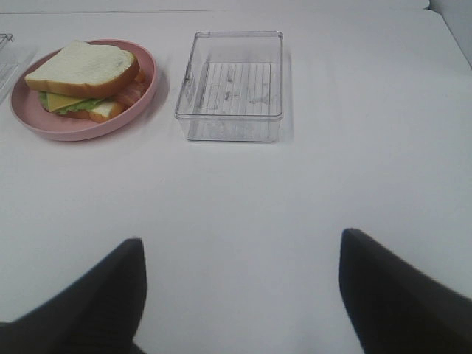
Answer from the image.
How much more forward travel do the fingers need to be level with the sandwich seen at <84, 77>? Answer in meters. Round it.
0.40
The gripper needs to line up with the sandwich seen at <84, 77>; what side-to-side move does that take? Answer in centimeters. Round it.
left by 19
